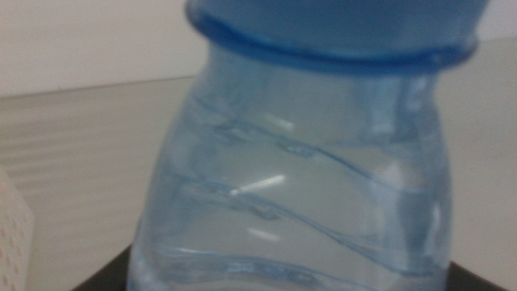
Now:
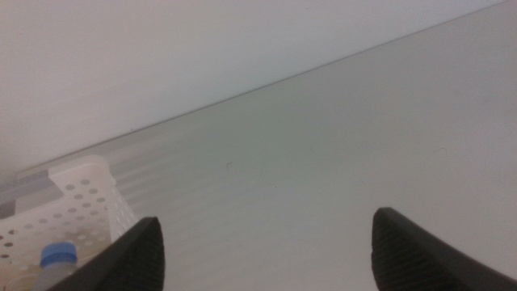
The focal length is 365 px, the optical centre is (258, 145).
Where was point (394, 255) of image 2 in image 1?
on the gripper
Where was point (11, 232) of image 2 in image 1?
out of view
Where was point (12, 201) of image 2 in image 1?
out of view
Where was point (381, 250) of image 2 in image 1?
on the gripper
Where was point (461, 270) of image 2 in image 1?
on the gripper
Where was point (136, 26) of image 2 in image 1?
out of view
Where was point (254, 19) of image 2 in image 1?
out of view
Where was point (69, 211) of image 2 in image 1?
out of view
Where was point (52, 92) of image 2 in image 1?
out of view
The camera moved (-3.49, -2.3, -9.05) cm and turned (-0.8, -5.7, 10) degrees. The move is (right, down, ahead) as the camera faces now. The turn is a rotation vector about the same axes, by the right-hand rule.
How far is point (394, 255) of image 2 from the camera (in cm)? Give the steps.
In image 1: it moves with the camera, so can't triangulate
Depth by eye ≈ 10.3 cm
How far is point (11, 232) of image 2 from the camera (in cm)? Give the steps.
In image 1: out of view, so can't triangulate
Depth by eye ≈ 37.5 cm
